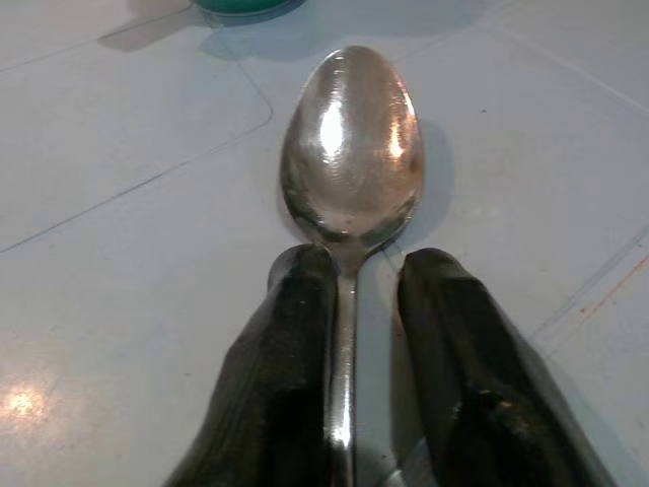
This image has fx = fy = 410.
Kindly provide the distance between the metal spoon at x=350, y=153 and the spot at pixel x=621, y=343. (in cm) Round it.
8 cm.
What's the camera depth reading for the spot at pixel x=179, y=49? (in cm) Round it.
18 cm.
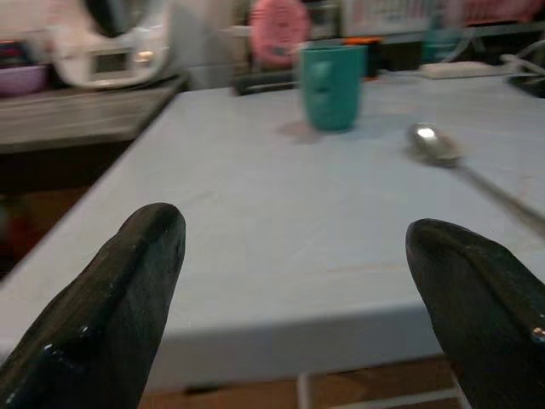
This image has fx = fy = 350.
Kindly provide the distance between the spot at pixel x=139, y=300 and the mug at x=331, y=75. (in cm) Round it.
36 cm.
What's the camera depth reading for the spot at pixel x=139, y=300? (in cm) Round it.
7 cm.
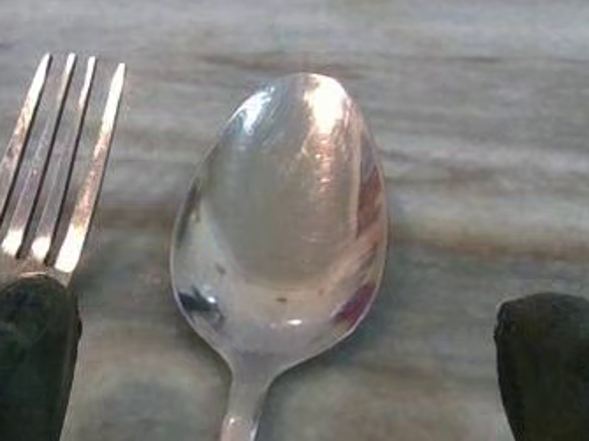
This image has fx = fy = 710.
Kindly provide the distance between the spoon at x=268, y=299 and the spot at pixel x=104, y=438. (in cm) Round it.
4 cm.
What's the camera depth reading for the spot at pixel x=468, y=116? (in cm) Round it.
19 cm.
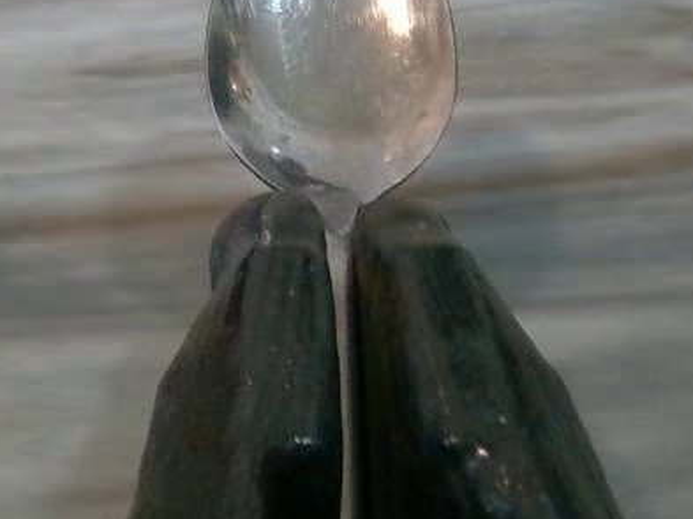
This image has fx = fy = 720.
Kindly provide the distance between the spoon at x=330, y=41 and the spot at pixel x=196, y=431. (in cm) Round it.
8 cm.
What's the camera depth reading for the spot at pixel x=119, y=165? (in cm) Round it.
18 cm.
